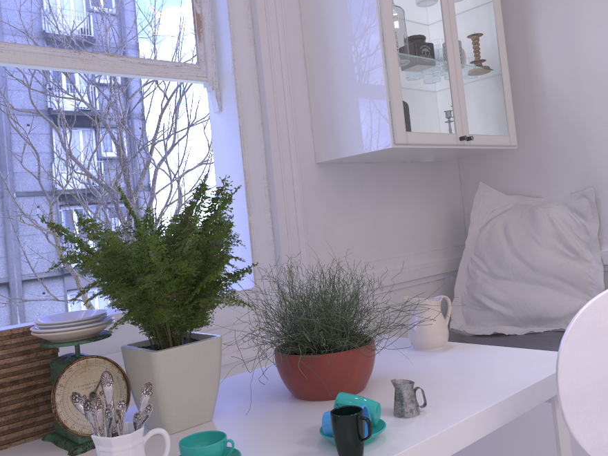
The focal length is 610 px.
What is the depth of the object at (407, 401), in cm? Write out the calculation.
Endpoints: (407, 379), (407, 418)
Real size ≈ 7.6 cm
Size in the image = 418 - 379 = 39 px
Depth = focal length × real size / size in the image = 610 × 7.6 / 39 = 118.9 cm
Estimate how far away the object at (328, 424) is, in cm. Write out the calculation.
Endpoints: (321, 421), (371, 417)
Real size ≈ 8.8 cm
Size in the image = √((371 - 321)² + (421 - 417)²) = 50 px
Depth = focal length × real size / size in the image = 610 × 8.8 / 50 = 107.4 cm
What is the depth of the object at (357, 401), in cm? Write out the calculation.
Endpoints: (335, 397), (380, 417)
Real size ≈ 8.9 cm
Size in the image = √((380 - 335)² + (417 - 397)²) = 49 px
Depth = focal length × real size / size in the image = 610 × 8.9 / 49 = 110.8 cm
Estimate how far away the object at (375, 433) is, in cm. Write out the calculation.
Endpoints: (319, 434), (386, 425)
Real size ≈ 12.0 cm
Size in the image = √((386 - 319)² + (434 - 425)²) = 68 px
Depth = focal length × real size / size in the image = 610 × 12.0 / 68 = 107.6 cm
